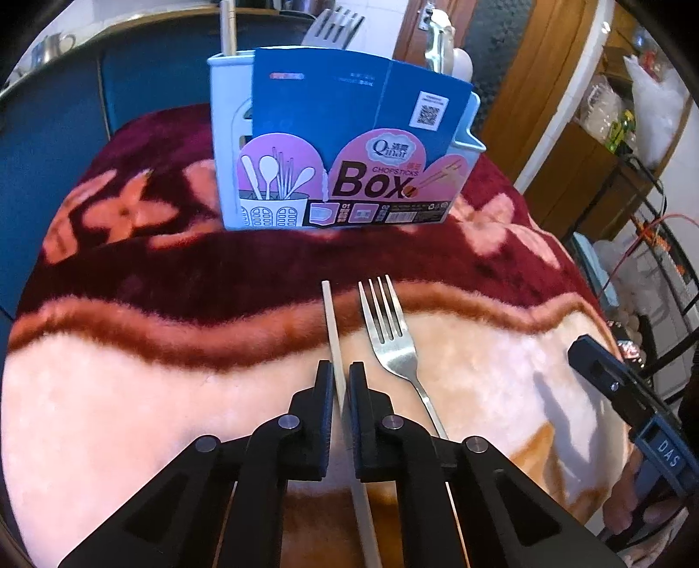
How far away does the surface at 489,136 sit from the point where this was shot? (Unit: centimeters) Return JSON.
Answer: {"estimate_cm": 107.8}
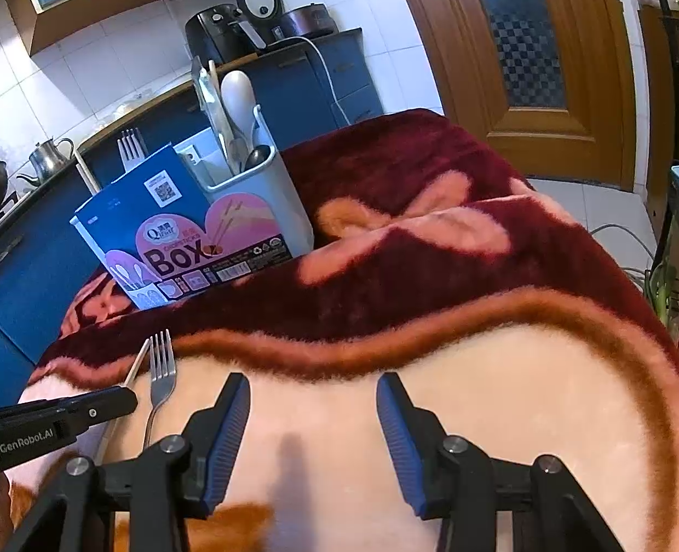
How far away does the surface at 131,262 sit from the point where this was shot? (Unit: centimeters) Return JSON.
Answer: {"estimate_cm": 24.1}
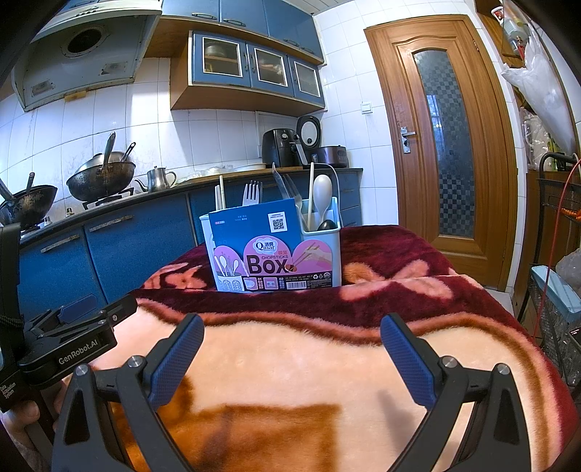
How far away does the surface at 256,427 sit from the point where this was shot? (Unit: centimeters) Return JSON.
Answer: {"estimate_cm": 10.9}
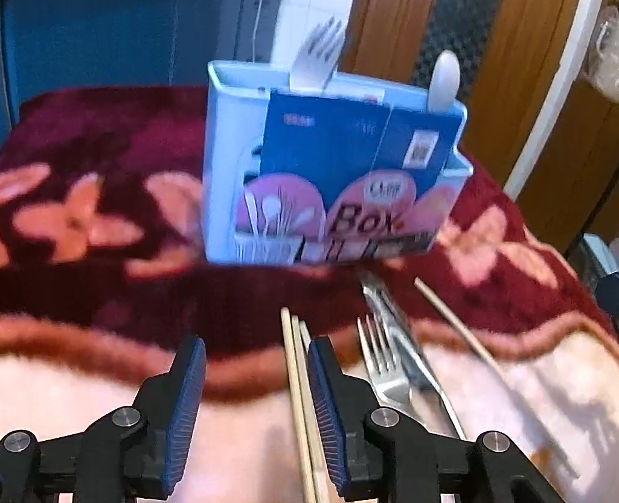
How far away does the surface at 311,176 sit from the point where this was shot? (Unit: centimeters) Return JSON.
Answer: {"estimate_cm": 20.1}
